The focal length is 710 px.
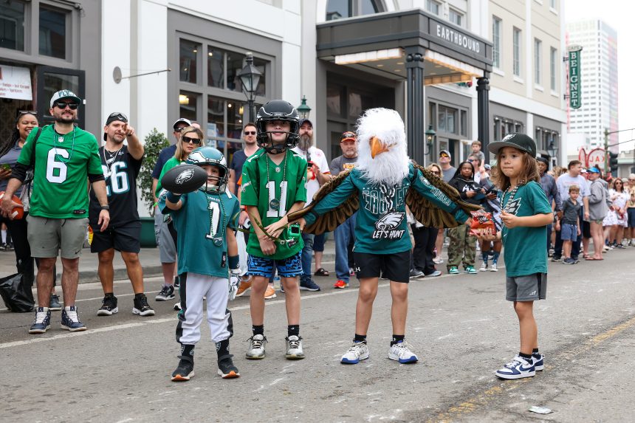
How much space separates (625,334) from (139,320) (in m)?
4.41

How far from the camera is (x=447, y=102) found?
27.1m

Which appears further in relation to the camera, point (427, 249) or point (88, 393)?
point (427, 249)

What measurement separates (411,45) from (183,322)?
15700mm

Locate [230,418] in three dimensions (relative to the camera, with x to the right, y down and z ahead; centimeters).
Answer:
(-46, 109, 374)

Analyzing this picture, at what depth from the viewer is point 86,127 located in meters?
14.0

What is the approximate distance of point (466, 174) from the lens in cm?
1043

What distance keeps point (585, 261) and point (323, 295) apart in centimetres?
744

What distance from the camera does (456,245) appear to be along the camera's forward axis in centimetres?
1137

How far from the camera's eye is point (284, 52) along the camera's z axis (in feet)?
63.1

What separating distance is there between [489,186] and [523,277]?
653cm

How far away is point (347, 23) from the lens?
1994 cm

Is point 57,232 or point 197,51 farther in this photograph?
point 197,51

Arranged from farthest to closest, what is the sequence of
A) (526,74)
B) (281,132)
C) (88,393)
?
(526,74)
(281,132)
(88,393)

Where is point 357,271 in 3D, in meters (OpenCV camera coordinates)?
(0.30, 0.45, 5.34)

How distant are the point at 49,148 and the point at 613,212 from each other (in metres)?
14.9

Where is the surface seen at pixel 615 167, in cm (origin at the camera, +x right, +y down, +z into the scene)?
(1520, -226, 3638)

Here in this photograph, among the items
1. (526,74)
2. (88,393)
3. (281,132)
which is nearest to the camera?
(88,393)

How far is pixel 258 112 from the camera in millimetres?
5348

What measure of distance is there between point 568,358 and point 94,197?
183 inches

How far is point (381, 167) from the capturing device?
16.4 feet

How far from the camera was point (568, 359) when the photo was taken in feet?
16.6

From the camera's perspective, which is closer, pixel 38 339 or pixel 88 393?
pixel 88 393
